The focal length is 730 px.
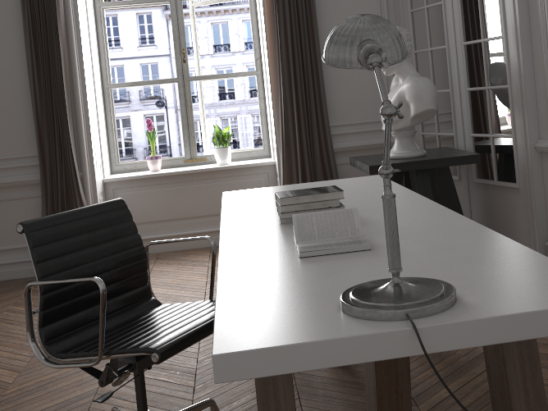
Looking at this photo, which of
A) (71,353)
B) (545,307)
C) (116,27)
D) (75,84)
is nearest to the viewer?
(545,307)

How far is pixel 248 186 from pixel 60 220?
12.8 feet

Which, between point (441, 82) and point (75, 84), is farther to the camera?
point (75, 84)

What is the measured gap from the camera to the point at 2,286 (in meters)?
5.81

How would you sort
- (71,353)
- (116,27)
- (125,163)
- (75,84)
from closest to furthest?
(71,353), (75,84), (125,163), (116,27)

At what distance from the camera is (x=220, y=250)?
252cm

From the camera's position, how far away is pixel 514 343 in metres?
1.91

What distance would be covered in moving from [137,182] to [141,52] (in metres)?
3.44

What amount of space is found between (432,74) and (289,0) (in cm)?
132

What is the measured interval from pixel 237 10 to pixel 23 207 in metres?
4.45

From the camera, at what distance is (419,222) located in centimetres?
263

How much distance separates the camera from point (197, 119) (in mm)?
9490

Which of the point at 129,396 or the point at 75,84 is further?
the point at 75,84

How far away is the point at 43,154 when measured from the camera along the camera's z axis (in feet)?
19.1

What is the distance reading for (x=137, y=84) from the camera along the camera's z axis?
6.55m

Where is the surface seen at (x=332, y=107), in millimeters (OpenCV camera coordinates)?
(491, -817, 6030)

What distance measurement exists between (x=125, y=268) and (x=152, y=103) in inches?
272

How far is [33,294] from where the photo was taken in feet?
17.8

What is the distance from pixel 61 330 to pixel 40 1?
3.93m

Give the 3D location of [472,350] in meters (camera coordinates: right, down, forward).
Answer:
(0.92, 0.67, 3.41)

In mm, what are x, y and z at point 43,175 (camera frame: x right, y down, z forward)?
(-1804, -241, 5836)

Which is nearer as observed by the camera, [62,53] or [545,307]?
[545,307]

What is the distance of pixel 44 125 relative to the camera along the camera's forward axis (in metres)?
5.81
